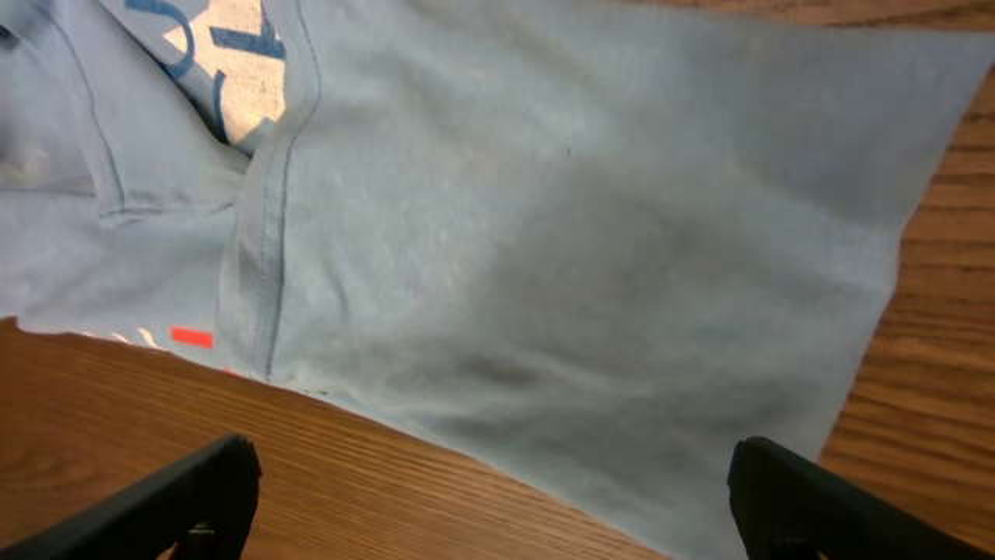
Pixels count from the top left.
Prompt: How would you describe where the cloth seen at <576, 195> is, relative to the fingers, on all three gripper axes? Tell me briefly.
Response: Approximately 0.030 m right, 0.022 m up and 0.108 m forward.

